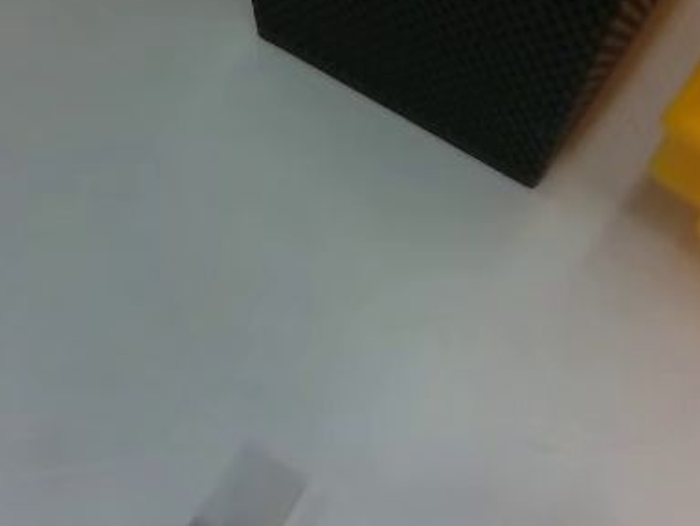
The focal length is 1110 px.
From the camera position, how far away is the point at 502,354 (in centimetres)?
22.8

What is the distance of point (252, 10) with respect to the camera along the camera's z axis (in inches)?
9.84

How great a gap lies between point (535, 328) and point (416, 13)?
7.1 cm

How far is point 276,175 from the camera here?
0.239 meters

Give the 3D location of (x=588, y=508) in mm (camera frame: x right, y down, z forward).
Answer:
(46, 47, 219)

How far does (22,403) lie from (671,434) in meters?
0.130

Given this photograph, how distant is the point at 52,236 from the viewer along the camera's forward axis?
23.7 cm

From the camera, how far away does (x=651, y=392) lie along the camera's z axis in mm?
225

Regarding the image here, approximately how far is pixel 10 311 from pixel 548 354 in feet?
0.368

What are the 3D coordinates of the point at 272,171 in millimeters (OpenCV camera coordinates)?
(-17, -20, 240)

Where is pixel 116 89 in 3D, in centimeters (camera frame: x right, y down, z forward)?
(-5.2, -3.9, 24.6)

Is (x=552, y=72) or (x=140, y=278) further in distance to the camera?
(x=140, y=278)

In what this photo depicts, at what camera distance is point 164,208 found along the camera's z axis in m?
0.238

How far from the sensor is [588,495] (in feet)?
0.721

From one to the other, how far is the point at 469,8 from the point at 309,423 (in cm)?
8.8

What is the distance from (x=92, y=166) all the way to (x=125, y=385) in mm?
49

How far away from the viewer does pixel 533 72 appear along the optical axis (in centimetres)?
19.3

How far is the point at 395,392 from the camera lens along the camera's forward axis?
226 millimetres

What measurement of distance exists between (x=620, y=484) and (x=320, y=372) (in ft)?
0.203

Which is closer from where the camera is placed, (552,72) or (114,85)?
(552,72)
